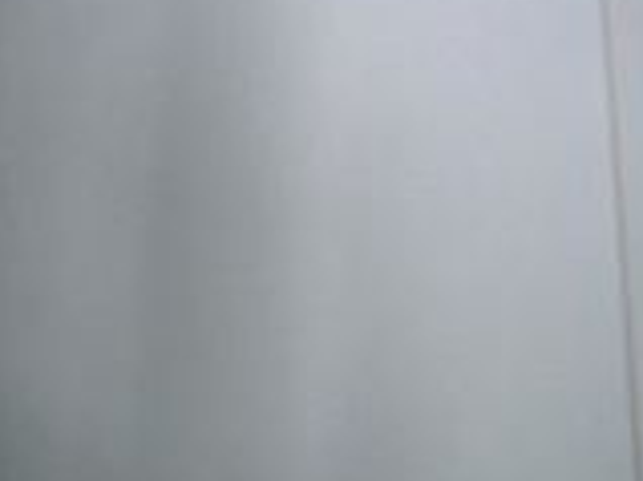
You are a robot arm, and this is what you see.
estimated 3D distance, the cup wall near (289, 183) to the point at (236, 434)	1.8 centimetres
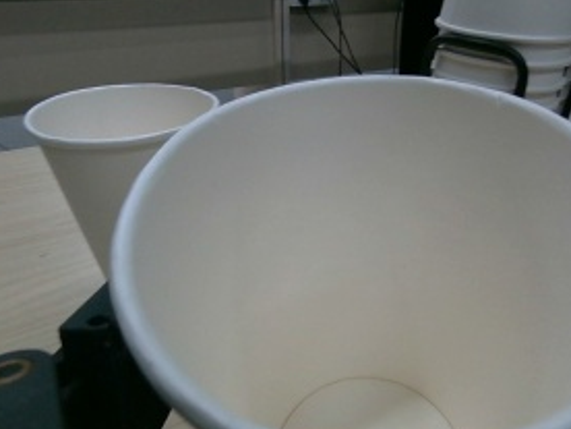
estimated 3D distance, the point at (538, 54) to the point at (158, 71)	156.2 centimetres
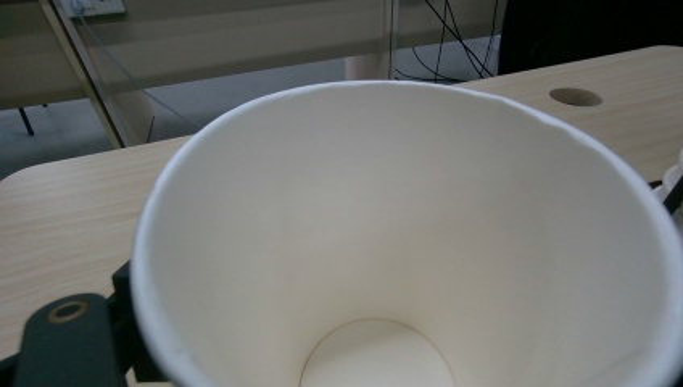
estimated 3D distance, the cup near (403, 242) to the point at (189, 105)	162.5 centimetres
